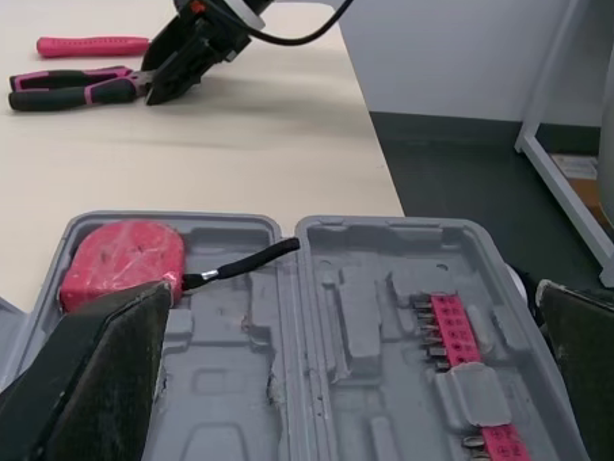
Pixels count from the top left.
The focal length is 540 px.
**Question:** Is the distance from the camera to pixel (x=262, y=172) greater than the distance to pixel (x=153, y=45)? (Y/N)
**Answer:** N.

**Question:** How far is pixel (x=503, y=391) from me, looking through this camera?
**Answer:** 25.0 cm.

**Question:** Give me the direct distance from pixel (x=292, y=456) to pixel (x=503, y=391).
**Answer:** 11.0 cm.

**Question:** camera to pixel (x=91, y=397) distance pls
**Answer:** 6.4 cm.

**Question:** From where the camera sits, does pixel (x=110, y=286) lie nearer than pixel (x=292, y=456)? (Y/N)
**Answer:** N.

**Question:** is pixel (x=309, y=235) further away than 50 cm from cam
(Y/N)
**Answer:** N.

